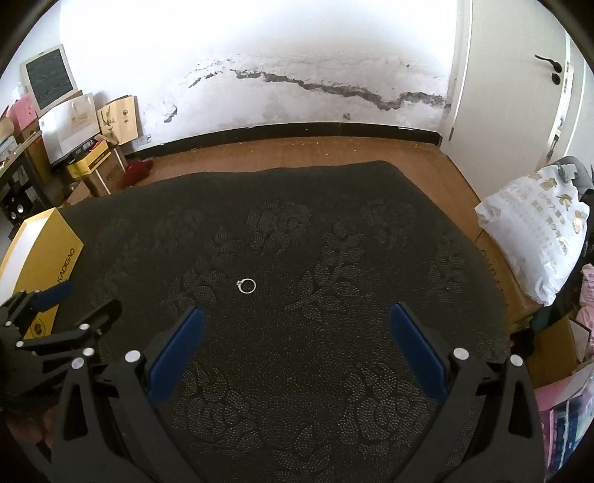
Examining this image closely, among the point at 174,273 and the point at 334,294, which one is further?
the point at 174,273

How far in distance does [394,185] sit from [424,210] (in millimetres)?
75

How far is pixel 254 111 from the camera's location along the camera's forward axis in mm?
1308

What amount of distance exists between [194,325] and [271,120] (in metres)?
1.546

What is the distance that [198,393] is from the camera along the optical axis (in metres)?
0.176

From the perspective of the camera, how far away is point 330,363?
7.80 inches

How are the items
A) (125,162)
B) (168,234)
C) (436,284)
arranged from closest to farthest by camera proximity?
(436,284) < (168,234) < (125,162)

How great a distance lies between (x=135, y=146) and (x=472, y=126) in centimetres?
243.4

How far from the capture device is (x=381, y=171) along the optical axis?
1.312ft

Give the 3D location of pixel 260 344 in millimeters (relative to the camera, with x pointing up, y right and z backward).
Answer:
(-102, -39, -213)

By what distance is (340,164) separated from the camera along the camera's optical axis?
122.8 cm

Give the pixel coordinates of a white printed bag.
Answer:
(534, 238)

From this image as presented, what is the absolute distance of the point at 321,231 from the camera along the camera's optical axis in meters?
0.306

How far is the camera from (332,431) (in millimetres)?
153

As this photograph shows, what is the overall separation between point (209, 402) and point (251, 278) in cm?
15.0

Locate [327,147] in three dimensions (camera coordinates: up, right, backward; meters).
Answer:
(0.617, 0.184, -1.363)

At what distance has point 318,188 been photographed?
0.367 metres

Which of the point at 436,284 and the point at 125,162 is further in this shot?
the point at 125,162

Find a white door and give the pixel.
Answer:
[519,74]

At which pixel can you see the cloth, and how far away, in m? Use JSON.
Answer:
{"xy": [297, 230], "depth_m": 0.309}
